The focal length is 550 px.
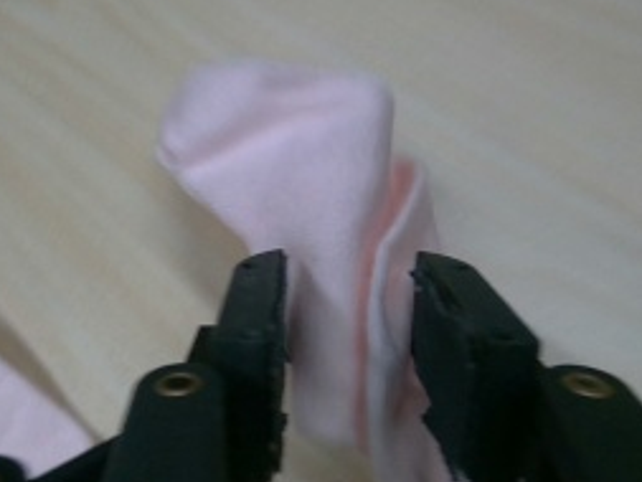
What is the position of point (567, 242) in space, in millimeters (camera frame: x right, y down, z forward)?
(66, 0, 150)

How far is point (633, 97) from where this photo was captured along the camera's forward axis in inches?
6.58

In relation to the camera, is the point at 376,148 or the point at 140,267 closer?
the point at 376,148

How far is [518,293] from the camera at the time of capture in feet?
0.48

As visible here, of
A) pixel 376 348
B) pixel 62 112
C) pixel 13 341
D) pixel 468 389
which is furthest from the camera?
pixel 62 112

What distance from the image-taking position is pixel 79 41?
200 millimetres

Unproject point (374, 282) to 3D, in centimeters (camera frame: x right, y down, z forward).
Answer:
(0.9, 0.7, 9.4)

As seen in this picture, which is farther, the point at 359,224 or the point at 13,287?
the point at 13,287

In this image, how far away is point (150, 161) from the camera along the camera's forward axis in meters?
0.17

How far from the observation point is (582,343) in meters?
0.14

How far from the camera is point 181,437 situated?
0.191 feet

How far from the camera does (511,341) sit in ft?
0.23

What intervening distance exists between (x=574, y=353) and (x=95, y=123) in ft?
0.53

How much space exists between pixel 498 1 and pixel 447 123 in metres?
0.05

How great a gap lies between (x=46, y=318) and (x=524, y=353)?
135 millimetres

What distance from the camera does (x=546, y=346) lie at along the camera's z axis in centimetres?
13.8

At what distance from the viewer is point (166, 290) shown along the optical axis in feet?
0.51

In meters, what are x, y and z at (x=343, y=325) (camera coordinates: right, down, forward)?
(0.004, 0.015, 0.094)

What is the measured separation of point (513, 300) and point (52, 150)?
0.15 meters

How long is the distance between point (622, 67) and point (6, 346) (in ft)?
0.66

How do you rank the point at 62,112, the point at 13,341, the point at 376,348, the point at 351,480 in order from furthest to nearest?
the point at 62,112 → the point at 13,341 → the point at 351,480 → the point at 376,348

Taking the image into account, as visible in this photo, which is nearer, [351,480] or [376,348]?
[376,348]

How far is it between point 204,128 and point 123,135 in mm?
65
